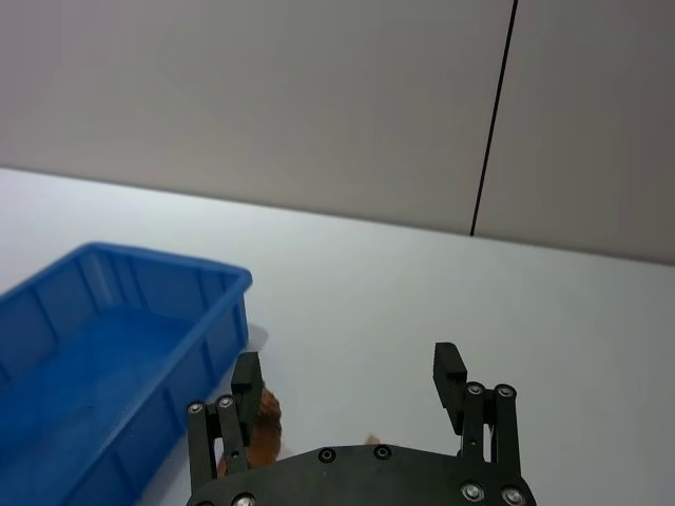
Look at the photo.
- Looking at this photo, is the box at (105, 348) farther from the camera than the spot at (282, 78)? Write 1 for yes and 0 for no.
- 0
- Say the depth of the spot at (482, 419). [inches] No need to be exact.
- 6 inches
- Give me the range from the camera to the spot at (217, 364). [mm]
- 335 millimeters
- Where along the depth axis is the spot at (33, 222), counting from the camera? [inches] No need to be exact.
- 23 inches
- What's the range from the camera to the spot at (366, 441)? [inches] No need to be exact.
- 12 inches
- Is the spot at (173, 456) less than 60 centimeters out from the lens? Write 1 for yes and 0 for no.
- 1
